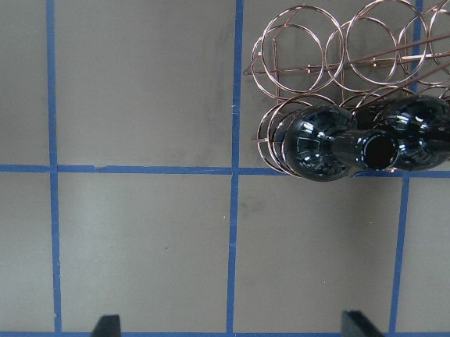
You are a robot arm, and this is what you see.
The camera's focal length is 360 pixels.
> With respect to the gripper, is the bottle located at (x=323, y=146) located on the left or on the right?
Right
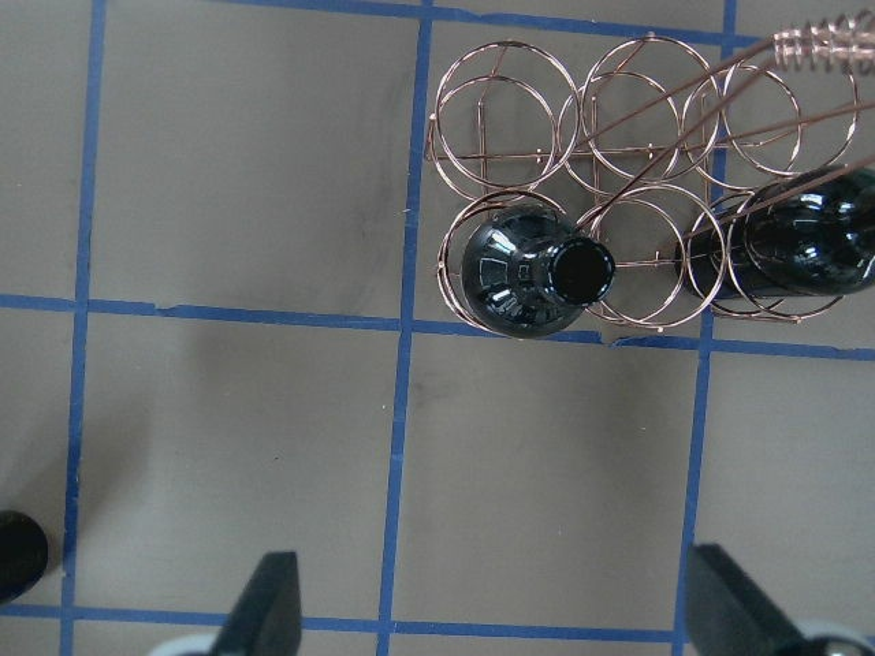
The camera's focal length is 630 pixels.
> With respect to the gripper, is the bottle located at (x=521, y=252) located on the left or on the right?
Right
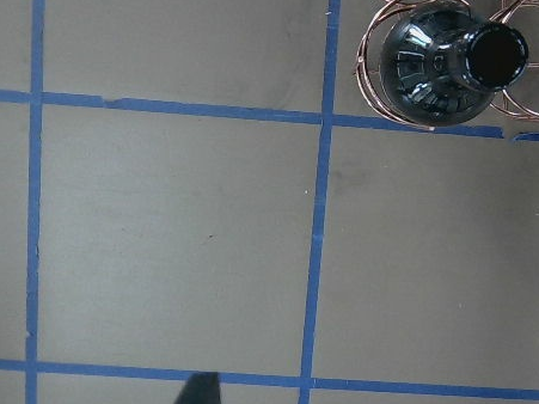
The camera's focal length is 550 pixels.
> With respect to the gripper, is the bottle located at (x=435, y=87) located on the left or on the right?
Right
